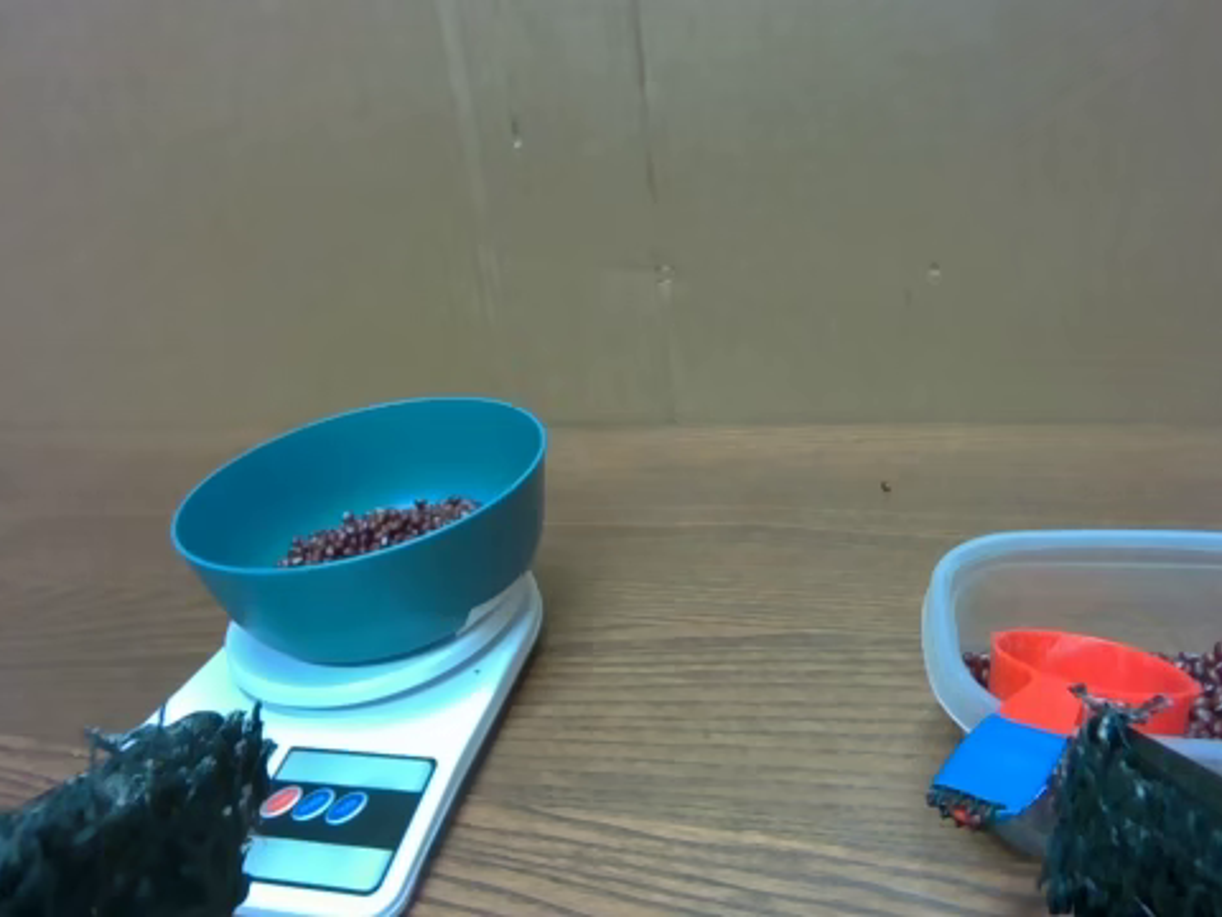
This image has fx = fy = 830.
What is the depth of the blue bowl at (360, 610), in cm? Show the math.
True span ≈ 13.8 cm
Edges: (210, 588), (541, 478)
Apparent span = √((541 - 210)² + (588 - 478)²) = 349 px
Distance = focal length · true span / apparent span = 830 · 13.8 / 349 = 32.8 cm
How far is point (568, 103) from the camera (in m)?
0.569
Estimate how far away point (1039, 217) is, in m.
0.531
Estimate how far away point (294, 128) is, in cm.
62.4
